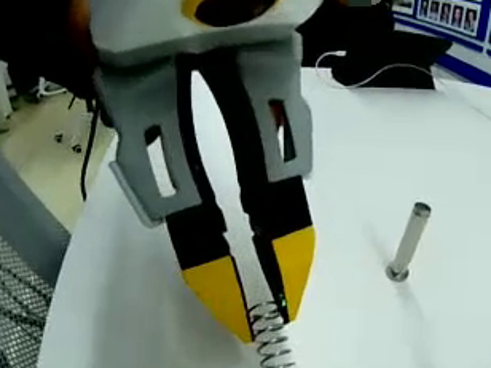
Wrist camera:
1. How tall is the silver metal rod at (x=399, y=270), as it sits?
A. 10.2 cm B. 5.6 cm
B
